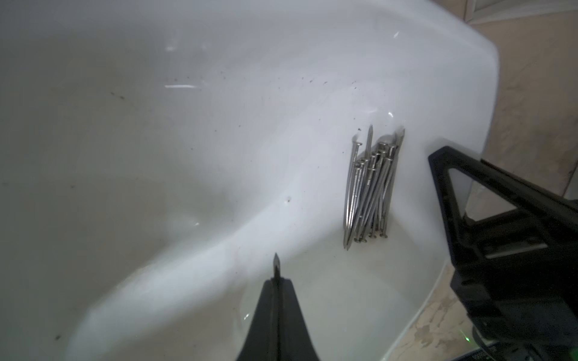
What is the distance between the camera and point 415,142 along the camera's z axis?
0.169 metres

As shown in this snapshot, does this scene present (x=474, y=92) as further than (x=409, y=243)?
No

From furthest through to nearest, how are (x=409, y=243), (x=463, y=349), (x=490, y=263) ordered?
(x=463, y=349), (x=409, y=243), (x=490, y=263)

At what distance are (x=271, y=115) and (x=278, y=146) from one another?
0.021 m

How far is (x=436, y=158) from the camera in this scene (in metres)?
0.153

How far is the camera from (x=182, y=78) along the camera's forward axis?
112 mm

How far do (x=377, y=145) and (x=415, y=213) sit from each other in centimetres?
7.1

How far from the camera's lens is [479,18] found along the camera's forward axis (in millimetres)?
159

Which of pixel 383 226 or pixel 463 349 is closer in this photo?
pixel 383 226

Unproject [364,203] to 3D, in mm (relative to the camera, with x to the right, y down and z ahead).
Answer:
(76, 24, 185)

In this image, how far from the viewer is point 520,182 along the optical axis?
129mm

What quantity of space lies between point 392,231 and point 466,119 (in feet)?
0.352

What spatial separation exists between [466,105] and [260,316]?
0.177 metres

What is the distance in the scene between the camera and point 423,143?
16.5 cm

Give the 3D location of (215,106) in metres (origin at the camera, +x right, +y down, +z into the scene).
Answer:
(-0.040, -0.040, 0.123)

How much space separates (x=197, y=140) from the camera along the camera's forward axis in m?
0.126

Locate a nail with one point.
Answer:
(276, 265)

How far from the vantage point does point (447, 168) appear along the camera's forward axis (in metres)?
0.151
